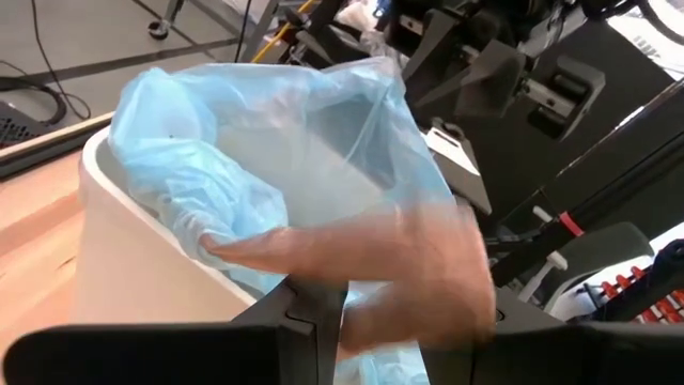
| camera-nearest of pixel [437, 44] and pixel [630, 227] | Pixel [437, 44]. |
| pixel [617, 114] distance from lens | 6.9 ft. |
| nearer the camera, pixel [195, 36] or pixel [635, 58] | Pixel [635, 58]. |
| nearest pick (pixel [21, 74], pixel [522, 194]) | Pixel [21, 74]. |
